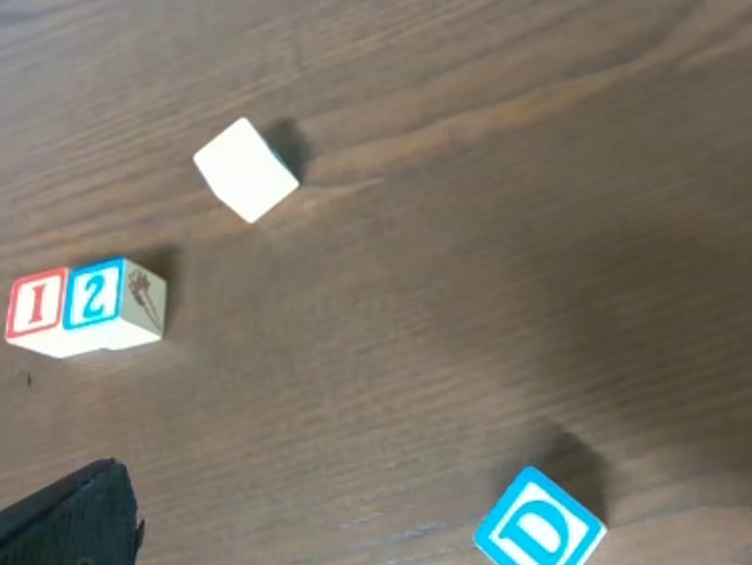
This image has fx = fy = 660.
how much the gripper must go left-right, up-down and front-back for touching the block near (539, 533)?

Should be 2.9 centimeters to the right, 8.5 centimeters down and 7.6 centimeters forward.

